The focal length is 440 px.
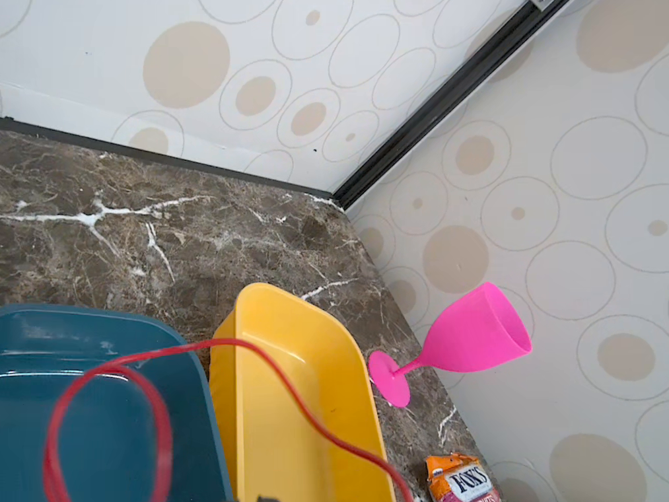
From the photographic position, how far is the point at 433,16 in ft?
2.10

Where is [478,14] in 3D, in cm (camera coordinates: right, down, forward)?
(19.0, -30.6, 68.7)

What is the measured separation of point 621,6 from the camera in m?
0.68

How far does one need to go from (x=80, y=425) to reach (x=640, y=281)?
67.4cm

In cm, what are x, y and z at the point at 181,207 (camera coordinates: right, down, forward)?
(-17.9, -4.8, 49.3)

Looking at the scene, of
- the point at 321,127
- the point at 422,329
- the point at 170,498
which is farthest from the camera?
the point at 422,329

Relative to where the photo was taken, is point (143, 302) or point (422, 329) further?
point (422, 329)

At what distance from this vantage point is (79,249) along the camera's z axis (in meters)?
0.36

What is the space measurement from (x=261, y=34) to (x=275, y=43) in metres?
0.03

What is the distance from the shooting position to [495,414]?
0.73 meters

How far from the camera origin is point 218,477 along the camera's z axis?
0.27m

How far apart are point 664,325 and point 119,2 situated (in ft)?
2.35

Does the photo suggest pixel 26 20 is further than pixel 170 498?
Yes

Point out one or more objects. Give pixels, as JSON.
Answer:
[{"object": "red cable", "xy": [108, 458]}]

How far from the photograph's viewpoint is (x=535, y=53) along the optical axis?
2.402 ft

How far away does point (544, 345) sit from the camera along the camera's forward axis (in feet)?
2.31

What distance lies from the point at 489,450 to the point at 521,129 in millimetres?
459

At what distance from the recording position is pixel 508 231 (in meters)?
0.74
